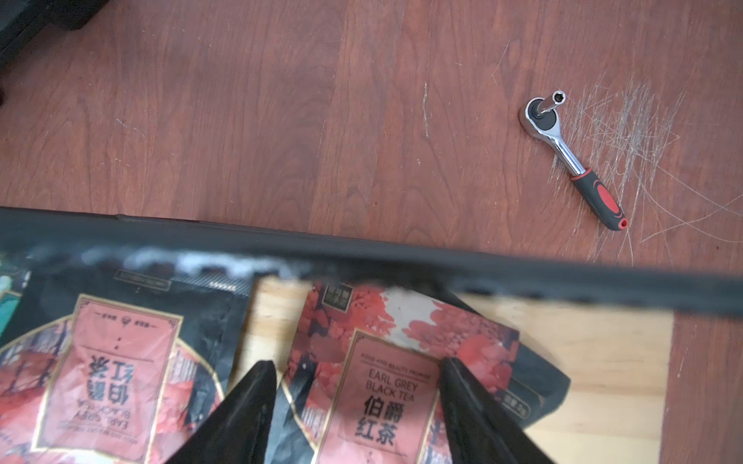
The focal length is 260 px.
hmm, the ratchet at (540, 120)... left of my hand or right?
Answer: right
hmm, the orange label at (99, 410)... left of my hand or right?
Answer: left
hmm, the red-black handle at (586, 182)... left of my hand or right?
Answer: right
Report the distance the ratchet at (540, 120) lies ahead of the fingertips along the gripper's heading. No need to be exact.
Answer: 9 inches
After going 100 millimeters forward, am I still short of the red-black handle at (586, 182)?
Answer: yes
